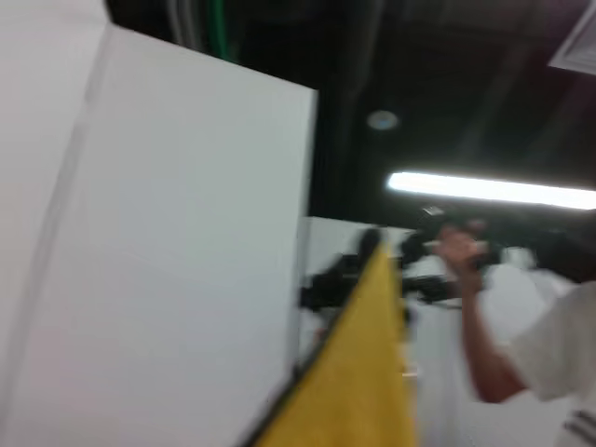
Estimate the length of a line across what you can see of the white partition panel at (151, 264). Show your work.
Physical span ≈ 39.1 cm
Edges: (42, 231), (294, 307)
Span in the image = √((294 − 42)² + (307 − 231)²) = 263 px
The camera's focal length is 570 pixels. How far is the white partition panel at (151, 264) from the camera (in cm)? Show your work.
Distance = focal length × physical span / span in the image = 570 × 39.1 / 263 = 84.7 cm
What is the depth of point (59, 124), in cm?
86.2
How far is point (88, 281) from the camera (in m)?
0.84
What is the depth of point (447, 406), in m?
1.45
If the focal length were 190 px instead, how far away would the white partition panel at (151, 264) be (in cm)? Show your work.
Distance = focal length × physical span / span in the image = 190 × 39.1 / 263 = 28.2 cm
